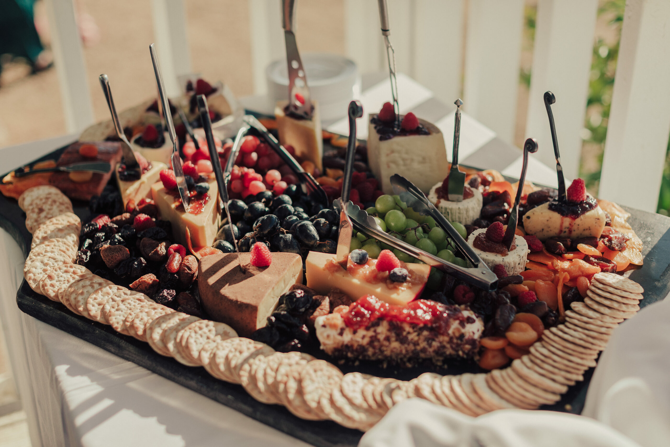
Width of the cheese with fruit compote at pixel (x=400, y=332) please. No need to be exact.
about 4 cm
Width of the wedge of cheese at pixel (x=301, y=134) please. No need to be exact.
about 5 cm
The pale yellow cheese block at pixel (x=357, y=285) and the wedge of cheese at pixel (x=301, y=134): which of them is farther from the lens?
the wedge of cheese
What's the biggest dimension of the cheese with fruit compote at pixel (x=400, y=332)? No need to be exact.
about 13 cm
